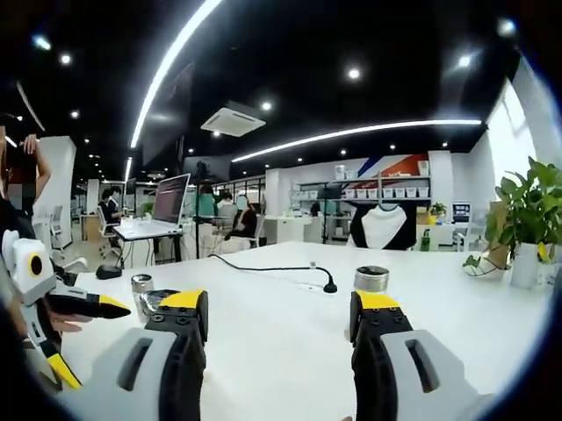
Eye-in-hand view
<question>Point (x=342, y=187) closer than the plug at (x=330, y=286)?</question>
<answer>no</answer>
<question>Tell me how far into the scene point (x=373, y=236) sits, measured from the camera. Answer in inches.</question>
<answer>39.8 inches</answer>
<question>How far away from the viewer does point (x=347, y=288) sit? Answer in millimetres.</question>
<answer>450 millimetres</answer>
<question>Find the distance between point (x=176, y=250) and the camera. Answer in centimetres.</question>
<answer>84.2 centimetres</answer>
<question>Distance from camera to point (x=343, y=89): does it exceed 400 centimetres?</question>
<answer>no</answer>
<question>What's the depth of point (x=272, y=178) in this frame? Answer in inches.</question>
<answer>236.0 inches</answer>
